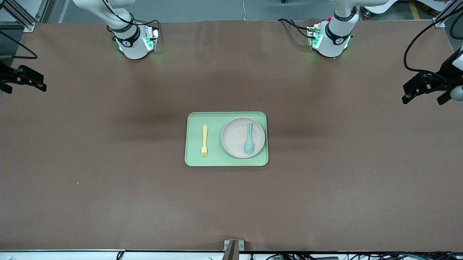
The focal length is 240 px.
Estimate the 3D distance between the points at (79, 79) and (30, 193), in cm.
59.7
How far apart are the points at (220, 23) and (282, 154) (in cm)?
82.9
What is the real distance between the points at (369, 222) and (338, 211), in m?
0.129
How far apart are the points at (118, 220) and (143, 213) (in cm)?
10.3
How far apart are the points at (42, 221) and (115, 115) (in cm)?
53.9
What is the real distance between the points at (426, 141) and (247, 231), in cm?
92.1
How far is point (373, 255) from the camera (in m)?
0.956
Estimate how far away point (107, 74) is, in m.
1.269
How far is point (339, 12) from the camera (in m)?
1.041
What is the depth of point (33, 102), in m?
1.218
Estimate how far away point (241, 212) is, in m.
1.014
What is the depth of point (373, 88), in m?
1.215
